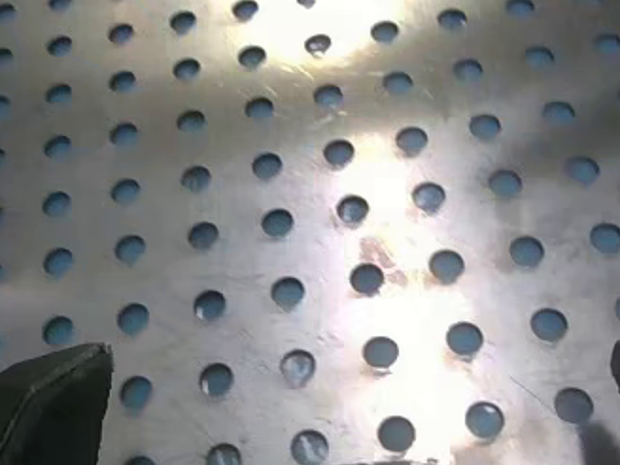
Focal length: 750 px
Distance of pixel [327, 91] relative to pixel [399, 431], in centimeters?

7.7 cm

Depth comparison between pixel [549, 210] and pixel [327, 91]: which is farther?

pixel [327, 91]

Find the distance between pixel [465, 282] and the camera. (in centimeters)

13.8 cm

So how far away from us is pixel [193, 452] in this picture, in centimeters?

12.6 cm

